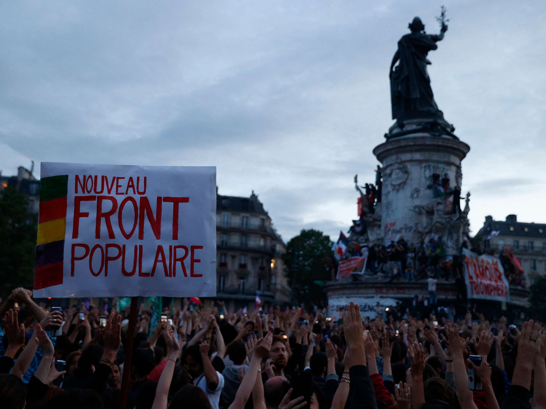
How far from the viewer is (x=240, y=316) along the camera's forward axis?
581 inches

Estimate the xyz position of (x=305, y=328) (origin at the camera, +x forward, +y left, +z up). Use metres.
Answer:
(8.69, -0.50, -1.90)

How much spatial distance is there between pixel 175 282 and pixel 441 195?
33768 millimetres

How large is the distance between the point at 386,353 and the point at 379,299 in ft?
95.8

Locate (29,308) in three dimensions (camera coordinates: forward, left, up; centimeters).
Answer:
(552, 240, -102)

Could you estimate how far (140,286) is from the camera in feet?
16.1

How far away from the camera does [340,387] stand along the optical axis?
360cm

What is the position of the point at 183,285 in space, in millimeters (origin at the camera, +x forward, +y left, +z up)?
(4959, 783, -715)

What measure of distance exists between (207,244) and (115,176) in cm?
104

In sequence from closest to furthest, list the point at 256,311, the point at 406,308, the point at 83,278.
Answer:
the point at 83,278
the point at 256,311
the point at 406,308

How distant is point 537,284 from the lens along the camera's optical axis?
70.8m

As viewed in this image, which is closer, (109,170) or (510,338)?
(109,170)

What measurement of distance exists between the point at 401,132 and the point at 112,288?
1395 inches

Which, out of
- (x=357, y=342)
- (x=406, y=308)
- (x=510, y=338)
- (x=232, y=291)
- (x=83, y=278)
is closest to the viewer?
(x=357, y=342)

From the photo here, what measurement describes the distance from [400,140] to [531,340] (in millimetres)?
34552

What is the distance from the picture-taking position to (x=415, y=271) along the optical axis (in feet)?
113

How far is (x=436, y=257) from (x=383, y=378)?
30719 mm

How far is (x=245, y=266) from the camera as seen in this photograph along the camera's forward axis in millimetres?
71869

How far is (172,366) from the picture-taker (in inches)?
162

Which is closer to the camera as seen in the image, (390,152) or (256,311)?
(256,311)

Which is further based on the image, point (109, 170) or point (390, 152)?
point (390, 152)

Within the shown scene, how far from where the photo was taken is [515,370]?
4.10 metres

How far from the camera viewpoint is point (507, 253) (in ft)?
126
